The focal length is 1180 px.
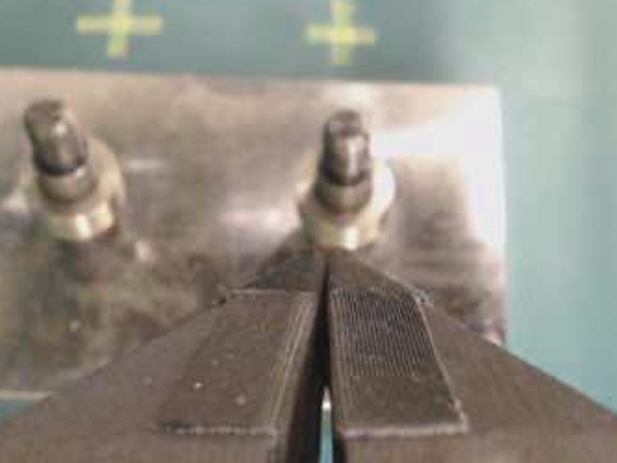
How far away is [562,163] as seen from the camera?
35.4 centimetres

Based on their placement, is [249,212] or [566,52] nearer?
[249,212]

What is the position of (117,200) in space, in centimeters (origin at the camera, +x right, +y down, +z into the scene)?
(-4.9, -0.8, 30.5)

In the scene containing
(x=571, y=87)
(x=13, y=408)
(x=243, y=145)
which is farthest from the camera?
(x=571, y=87)

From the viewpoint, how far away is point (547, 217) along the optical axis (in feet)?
1.135

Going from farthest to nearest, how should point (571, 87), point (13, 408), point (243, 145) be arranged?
point (571, 87) → point (243, 145) → point (13, 408)

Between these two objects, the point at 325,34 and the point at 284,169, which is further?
the point at 325,34

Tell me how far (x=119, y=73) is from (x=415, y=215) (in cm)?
9.5

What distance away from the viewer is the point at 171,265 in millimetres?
313

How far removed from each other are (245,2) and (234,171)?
79 millimetres

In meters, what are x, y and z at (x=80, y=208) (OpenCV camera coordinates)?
(-0.056, -0.006, 0.294)

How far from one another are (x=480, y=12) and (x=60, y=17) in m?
0.135

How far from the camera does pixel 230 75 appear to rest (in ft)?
1.209

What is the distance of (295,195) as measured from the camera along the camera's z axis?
1.063ft

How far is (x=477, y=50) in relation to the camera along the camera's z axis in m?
0.373

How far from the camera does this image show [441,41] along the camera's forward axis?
37.5cm

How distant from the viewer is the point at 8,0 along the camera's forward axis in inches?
15.04

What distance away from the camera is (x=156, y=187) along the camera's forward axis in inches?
12.77

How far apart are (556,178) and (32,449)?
28.7 centimetres

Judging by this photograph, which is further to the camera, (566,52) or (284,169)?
(566,52)

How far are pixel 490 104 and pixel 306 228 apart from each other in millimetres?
71

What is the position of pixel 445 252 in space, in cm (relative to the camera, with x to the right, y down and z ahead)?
(3.7, 0.6, 31.5)
